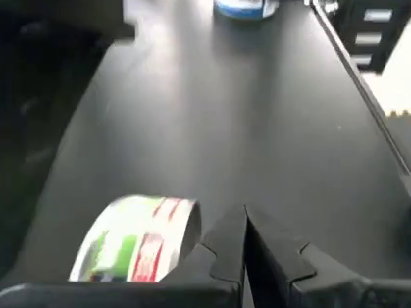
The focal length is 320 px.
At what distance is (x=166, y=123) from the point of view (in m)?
0.27

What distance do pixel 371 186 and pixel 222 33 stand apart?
0.763 feet

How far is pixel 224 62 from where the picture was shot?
327 mm

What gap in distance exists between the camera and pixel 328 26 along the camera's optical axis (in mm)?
378

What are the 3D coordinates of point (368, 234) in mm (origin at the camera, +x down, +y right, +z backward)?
(53, 108, -204)

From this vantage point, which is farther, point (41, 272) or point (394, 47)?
point (394, 47)

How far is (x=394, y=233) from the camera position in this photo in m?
0.20

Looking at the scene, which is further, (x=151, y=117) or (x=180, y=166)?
(x=151, y=117)

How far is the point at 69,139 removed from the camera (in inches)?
10.13

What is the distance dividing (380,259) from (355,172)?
6.8cm

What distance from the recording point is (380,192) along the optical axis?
0.737 ft

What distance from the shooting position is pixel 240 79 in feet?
1.01

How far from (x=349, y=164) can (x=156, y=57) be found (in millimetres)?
214

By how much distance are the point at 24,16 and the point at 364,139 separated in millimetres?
257

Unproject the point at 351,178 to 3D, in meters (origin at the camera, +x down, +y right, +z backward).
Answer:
(0.019, 0.109, -0.233)

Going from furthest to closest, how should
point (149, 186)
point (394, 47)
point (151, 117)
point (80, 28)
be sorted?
point (394, 47) > point (151, 117) > point (149, 186) > point (80, 28)

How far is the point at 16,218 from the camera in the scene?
3.61 inches
